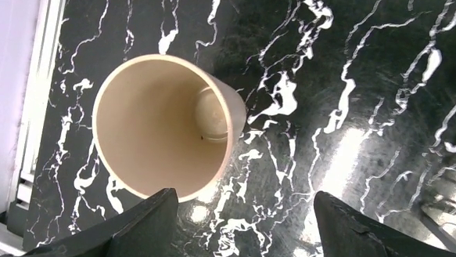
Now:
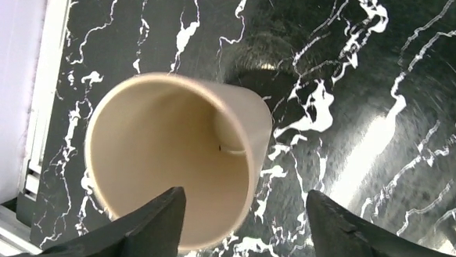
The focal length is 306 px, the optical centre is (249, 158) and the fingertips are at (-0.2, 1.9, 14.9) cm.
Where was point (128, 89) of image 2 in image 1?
[124, 72]
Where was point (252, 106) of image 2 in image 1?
[230, 94]
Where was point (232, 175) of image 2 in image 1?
[215, 161]
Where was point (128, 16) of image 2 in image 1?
[115, 29]
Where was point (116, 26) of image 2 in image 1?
[104, 37]
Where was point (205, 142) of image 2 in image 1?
[189, 133]
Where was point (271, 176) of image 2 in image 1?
[249, 159]
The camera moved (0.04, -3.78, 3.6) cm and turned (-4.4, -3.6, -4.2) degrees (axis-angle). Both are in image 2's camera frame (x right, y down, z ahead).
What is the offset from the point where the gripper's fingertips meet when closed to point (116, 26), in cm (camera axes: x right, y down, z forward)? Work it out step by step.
Match in image 1: (104, 37)
Lens distortion: small
Without the rotation = (104, 37) rotated by (4.4, 3.6, 4.2) degrees = (132, 3)
Parallax in y = 3 - 26 = -23 px
Pixels from centre = 3 - 158 = -155 px
Depth = (focal length · move down - pixels from centre · move ahead) / parallax = (306 · (-3.78) - (-155) · 3.6) / (-23) = (-1156.68 - (-558)) / (-23) = -598.68 / (-23) = 26.0 cm
Right of the camera ≈ -11.4 cm
Down from the camera ≈ -11.4 cm
From the fingertips = (right, down, depth) - fingertips = (-11.4, -11.4, 26.0) - (-0.2, 1.9, 14.9) = (-11.2, -13.3, 11.1) cm
Between the fingers? no
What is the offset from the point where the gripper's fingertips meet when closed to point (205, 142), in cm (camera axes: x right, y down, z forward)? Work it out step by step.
Match in image 1: (189, 133)
Lens distortion: small
Without the rotation = (189, 133) rotated by (4.4, 3.6, 4.2) degrees = (211, 106)
Parallax in y = 106 - 142 = -36 px
Pixels from centre = 106 - 158 = -52 px
Depth = (focal length · move down - pixels from centre · move ahead) / parallax = (306 · (-3.78) - (-52) · 3.6) / (-36) = (-1156.68 - (-187.2)) / (-36) = -969.48 / (-36) = 26.9 cm
Right of the camera = (x - centre x) · depth / focal length = (205 - 249) · 26.9 / 306 = -3.9 cm
Down from the camera = (y - centre y) · depth / focal length = (142 - 158) · 26.9 / 306 = -1.4 cm
From the fingertips = (right, down, depth) - fingertips = (-3.9, -1.4, 26.9) - (-0.2, 1.9, 14.9) = (-3.7, -3.3, 12.0) cm
Between the fingers? no
